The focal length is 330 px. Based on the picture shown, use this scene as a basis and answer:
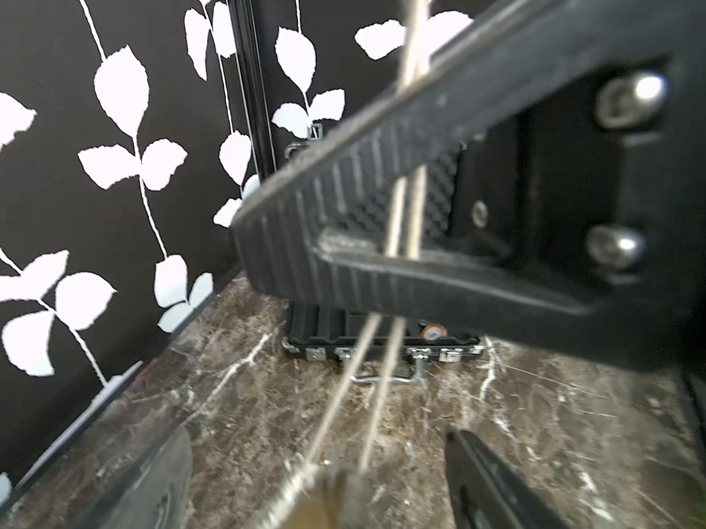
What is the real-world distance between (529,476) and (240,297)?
0.51m

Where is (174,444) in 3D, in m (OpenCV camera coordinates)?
(-0.046, 0.043, 0.081)

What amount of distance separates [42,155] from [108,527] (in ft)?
1.53

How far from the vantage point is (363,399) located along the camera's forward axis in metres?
0.48

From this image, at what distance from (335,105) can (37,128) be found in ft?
1.50

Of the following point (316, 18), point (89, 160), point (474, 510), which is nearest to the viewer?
point (474, 510)

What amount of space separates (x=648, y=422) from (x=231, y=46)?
831 mm

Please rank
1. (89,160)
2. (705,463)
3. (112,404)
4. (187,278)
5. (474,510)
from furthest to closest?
(187,278) > (112,404) > (705,463) > (89,160) > (474,510)

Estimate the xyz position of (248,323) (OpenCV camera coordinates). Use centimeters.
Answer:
(-19.2, 9.9, 58.8)

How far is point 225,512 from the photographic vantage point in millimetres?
374

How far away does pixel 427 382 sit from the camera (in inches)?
19.86

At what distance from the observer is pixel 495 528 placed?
8.0 centimetres

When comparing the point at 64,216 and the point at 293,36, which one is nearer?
the point at 64,216

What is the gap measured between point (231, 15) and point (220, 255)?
425mm

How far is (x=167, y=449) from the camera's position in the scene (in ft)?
0.26

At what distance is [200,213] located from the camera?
0.61 meters

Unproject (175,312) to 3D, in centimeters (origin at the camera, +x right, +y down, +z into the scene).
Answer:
(-33.7, 8.5, 59.8)

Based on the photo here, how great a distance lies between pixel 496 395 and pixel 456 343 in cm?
7.9

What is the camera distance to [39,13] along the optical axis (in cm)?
32.2

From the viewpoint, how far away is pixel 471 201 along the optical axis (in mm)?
96

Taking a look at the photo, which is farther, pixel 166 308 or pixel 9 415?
pixel 166 308

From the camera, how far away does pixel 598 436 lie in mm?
451

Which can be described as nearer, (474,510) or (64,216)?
(474,510)
